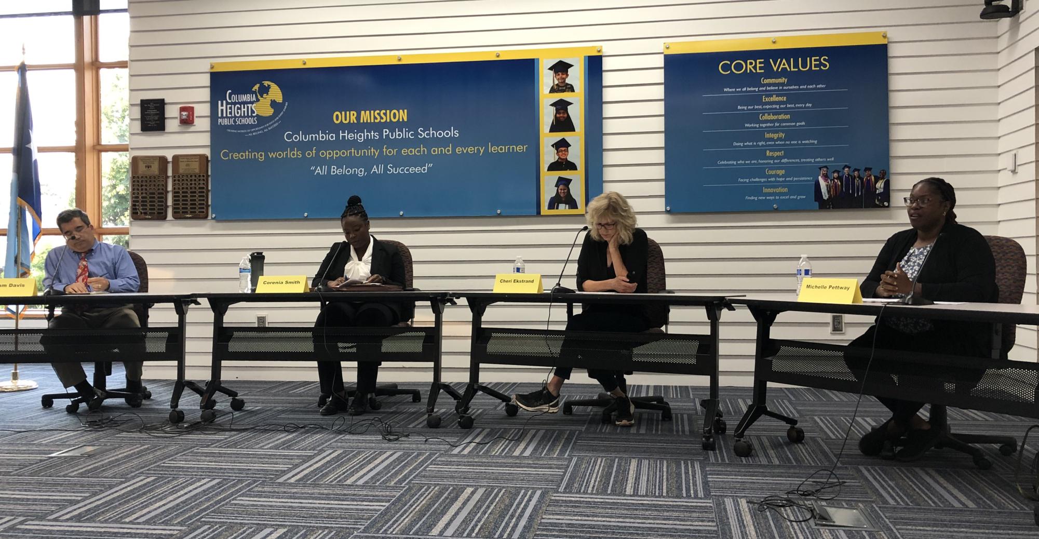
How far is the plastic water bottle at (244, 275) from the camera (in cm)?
383.6
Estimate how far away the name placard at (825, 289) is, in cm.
265.2
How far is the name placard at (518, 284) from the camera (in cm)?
323.0
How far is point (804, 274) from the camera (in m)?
3.51
